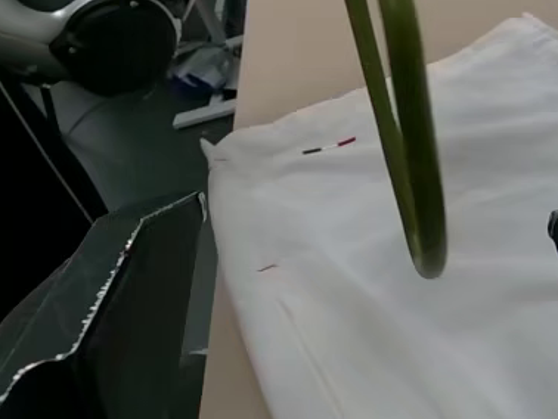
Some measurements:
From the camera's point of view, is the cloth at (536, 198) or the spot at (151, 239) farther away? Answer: The cloth at (536, 198).
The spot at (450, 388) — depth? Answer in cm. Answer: 24.1 centimetres.
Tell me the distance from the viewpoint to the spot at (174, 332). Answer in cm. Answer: 8.7 centimetres.
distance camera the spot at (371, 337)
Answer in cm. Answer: 27.1 centimetres.
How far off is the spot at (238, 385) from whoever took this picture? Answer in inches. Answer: 11.4 inches.
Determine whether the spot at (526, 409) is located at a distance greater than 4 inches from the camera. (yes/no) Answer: Yes.
